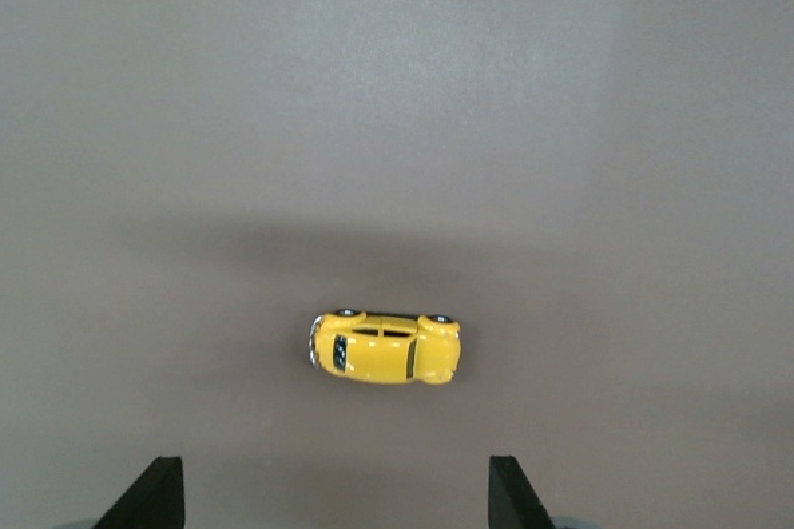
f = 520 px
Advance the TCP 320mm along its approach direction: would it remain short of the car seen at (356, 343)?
No
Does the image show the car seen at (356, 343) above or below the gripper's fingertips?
Above
